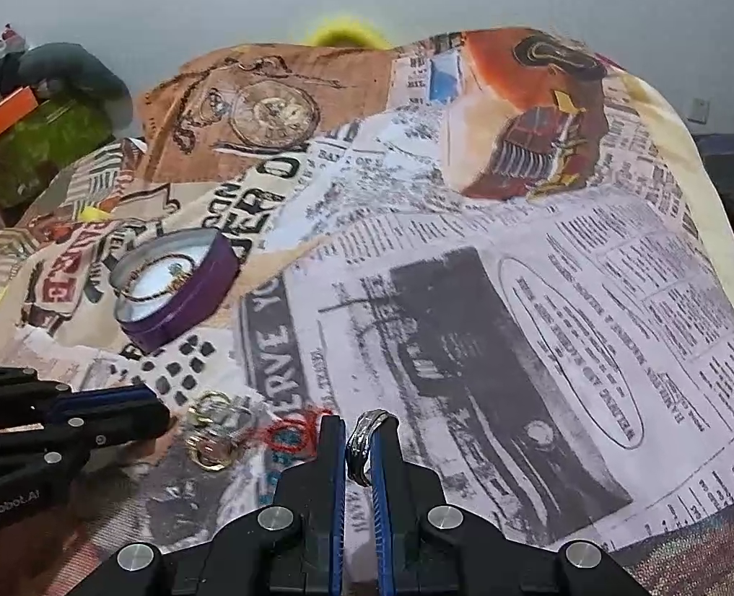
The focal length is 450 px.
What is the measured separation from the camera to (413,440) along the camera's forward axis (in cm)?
17.7

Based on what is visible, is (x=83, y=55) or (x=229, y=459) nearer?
(x=229, y=459)

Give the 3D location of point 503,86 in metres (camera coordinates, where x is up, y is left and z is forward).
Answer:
(0.293, -0.190, 0.548)

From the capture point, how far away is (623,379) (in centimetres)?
18.4

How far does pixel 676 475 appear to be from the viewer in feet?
0.47

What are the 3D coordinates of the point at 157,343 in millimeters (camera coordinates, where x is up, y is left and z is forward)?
(-29, 139, 273)

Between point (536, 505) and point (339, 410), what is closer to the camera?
point (536, 505)

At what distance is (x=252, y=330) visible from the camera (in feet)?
0.74

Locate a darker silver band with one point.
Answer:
(365, 447)

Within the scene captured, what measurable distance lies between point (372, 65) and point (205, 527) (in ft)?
2.43

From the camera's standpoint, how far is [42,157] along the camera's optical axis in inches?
48.55

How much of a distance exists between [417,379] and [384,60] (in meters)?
0.68

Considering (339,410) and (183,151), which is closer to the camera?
(339,410)

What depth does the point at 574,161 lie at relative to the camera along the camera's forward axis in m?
0.40

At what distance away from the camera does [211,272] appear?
0.30 meters

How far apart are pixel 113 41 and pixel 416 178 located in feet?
5.33

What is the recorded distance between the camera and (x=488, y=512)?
5.55 inches

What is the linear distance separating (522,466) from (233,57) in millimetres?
719
